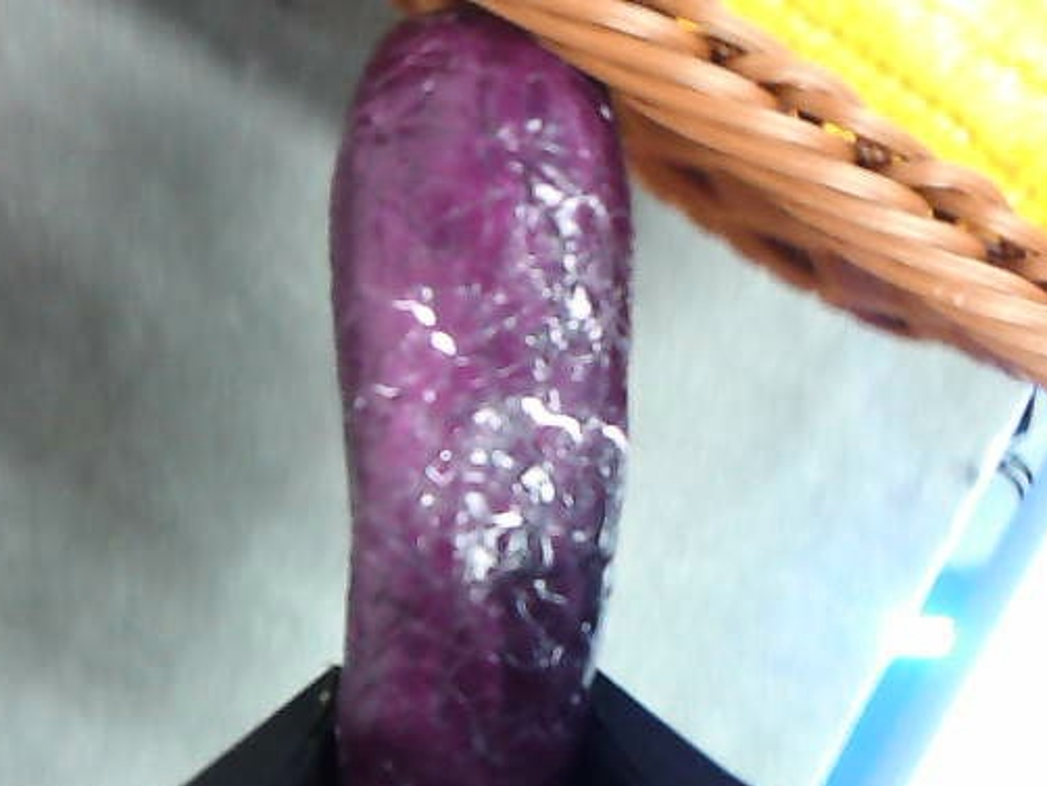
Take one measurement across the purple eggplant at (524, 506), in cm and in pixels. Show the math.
Real size ≈ 2.6 cm
Endpoints: (353, 504), (618, 508)
Size in pixels = √((618 − 353)² + (508 − 504)²) = 265 px
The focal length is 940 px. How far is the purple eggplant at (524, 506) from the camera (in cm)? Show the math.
Depth = focal length × real size ÷ size in pixels = 940 × 2.6 ÷ 265 = 9.2 cm
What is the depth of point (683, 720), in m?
0.278
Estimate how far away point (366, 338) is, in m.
0.091
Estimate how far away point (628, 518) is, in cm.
27.9
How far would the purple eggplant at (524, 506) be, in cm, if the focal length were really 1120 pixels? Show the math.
Depth = focal length × real size ÷ size in pixels = 1120 × 2.6 ÷ 265 = 11.0 cm
